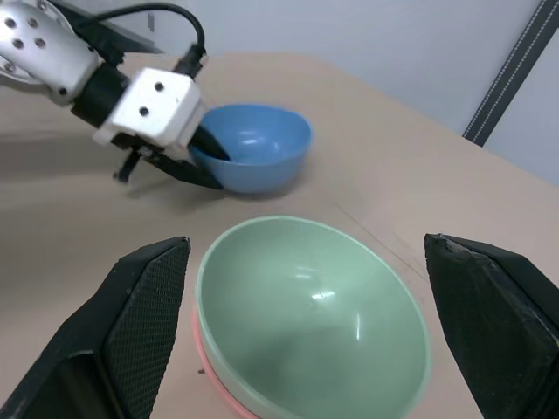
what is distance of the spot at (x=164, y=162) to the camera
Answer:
Approx. 0.286 metres.
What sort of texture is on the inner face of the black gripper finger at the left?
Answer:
A fine, dotted grid-like texture
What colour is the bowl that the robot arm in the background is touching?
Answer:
That bowl is blue.
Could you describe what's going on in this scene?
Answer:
A pale green bowl sits over a pink item on a light tan surface, between two black gripper fingers. Behind it, another robot arm with a white and black gripper is at the edge of a blue bowl. The background is pale, with a dark stitched strip at the upper right.
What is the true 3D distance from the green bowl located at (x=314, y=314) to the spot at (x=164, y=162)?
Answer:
Approx. 0.171 metres.
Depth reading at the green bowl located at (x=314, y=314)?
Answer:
Approx. 0.247 metres.
